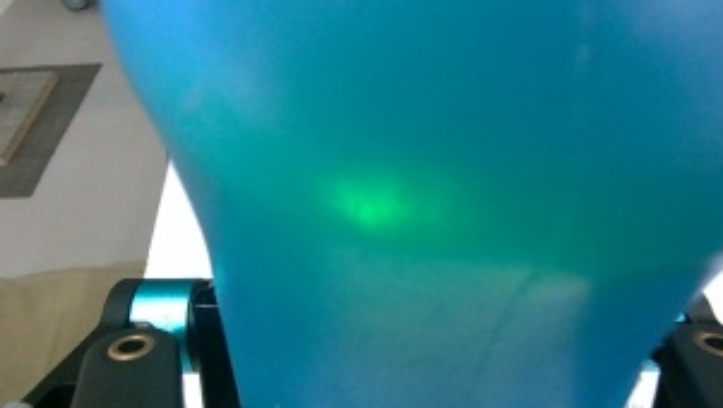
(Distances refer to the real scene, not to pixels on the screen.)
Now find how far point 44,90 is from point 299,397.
2.15 m
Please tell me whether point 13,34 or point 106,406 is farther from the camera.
point 13,34
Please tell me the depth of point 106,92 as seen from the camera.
1.82 m
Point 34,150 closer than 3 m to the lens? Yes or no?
yes
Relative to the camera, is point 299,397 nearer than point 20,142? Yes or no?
yes
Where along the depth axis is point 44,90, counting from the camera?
1.84 m
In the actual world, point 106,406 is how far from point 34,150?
1.85 m
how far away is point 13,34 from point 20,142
0.80 m
